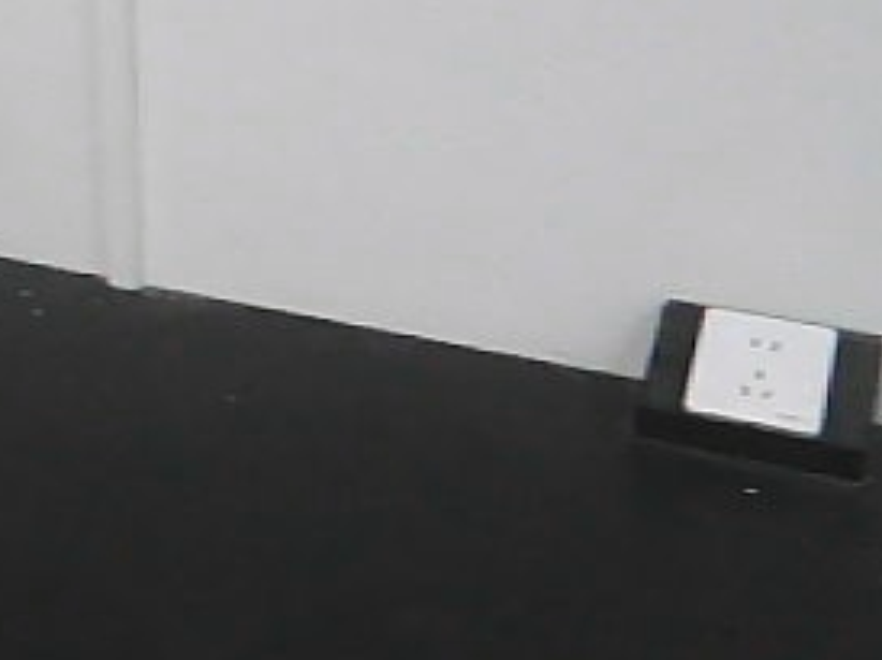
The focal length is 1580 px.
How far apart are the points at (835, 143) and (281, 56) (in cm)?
39.9
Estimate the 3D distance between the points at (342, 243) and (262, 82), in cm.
13.8
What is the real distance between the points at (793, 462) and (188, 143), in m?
0.51
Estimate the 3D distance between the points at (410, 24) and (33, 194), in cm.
36.7
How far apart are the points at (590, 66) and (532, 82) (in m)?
0.04
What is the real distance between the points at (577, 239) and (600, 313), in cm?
5.8
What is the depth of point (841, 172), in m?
1.06
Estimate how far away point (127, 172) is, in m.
1.28
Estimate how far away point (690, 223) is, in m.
1.11
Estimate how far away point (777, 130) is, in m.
1.06
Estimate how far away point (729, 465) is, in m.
1.06
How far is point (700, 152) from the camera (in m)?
1.09
